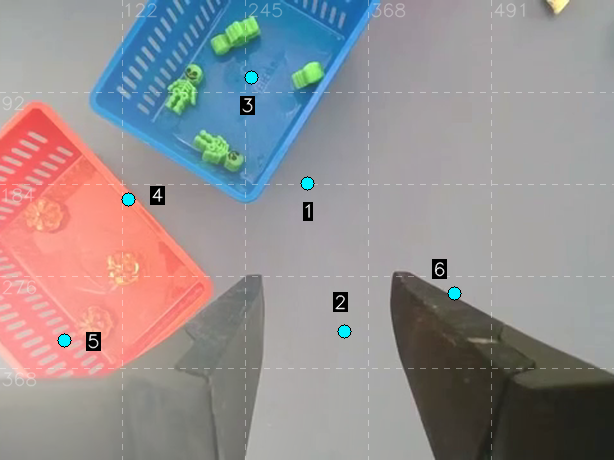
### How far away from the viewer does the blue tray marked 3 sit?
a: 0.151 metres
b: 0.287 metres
b: 0.287 metres

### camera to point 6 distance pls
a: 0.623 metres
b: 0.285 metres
b: 0.285 metres

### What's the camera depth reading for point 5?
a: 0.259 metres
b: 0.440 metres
a: 0.259 metres

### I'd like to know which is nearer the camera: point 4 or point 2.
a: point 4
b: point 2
a: point 4

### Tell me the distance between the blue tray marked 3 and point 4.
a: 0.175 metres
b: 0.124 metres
b: 0.124 metres

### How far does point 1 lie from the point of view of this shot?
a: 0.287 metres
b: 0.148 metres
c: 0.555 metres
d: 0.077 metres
a: 0.287 metres

